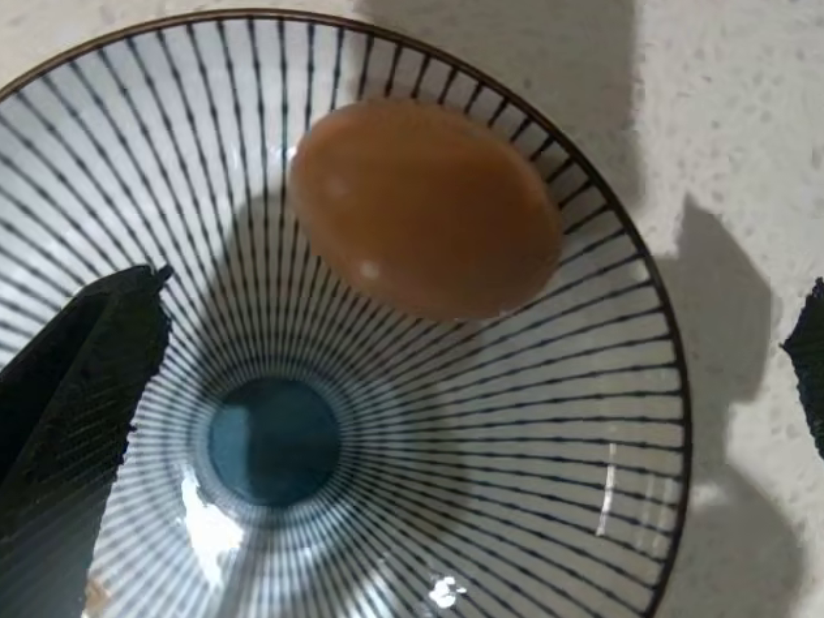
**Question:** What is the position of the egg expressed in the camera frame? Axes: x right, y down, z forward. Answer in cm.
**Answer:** 0.7, -2.8, 16.8

